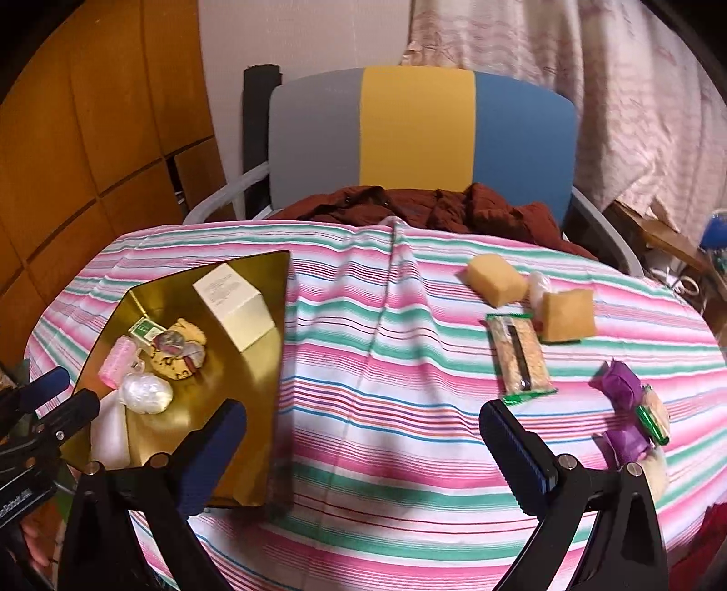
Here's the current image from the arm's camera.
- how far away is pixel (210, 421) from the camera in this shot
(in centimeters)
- Roughly 8.5 cm.
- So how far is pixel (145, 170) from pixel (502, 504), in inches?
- I get 55.2 in.
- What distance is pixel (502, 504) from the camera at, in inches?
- About 6.3 in from the camera.
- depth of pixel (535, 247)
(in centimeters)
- 39.5 cm.
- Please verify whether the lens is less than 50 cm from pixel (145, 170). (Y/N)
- N
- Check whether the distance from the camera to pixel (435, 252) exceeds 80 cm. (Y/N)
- N
